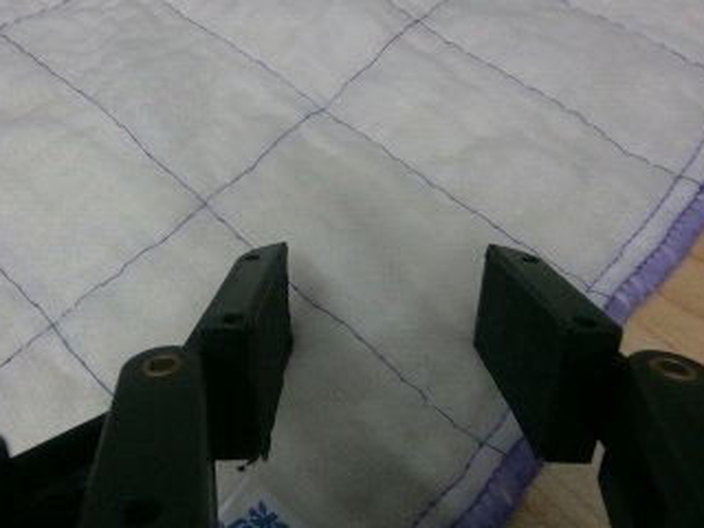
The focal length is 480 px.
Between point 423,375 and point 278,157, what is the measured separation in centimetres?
6.8

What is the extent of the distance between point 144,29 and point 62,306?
0.311 ft

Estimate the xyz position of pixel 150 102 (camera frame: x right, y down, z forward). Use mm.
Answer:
(-58, -47, 136)

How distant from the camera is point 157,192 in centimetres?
12.4

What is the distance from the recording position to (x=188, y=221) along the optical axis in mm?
121

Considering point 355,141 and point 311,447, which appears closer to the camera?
point 311,447

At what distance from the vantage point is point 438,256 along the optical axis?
120mm

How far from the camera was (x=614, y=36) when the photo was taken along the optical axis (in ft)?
0.517

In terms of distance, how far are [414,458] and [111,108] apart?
0.124 metres

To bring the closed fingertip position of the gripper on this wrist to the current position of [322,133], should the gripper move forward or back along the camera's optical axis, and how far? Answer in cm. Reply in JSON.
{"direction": "forward", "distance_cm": 2.0}

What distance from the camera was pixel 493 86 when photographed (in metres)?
0.145

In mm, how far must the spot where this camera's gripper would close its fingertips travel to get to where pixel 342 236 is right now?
18

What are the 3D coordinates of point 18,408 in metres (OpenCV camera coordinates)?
(-0.071, 0.031, 0.100)

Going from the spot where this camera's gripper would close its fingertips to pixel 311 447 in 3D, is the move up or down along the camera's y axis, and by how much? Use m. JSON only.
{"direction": "down", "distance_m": 0.032}

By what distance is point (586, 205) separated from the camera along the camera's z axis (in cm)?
12.8

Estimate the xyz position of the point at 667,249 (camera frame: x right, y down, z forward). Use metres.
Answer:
(0.080, -0.004, 0.123)

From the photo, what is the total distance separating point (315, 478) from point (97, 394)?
1.93 inches

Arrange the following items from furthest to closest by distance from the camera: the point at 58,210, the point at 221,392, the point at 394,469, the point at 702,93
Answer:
the point at 702,93, the point at 58,210, the point at 394,469, the point at 221,392

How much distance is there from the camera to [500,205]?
12.7 centimetres

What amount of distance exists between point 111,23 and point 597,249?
0.162m

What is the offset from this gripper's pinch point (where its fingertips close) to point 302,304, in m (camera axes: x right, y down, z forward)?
(-0.017, 0.003, 0.000)

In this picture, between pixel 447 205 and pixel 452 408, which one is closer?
pixel 452 408

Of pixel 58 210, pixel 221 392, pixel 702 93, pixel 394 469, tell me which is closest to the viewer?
pixel 221 392

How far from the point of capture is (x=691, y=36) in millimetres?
159

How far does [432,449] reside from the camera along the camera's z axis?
0.100 m

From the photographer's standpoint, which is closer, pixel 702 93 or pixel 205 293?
pixel 205 293

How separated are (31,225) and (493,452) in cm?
12.3
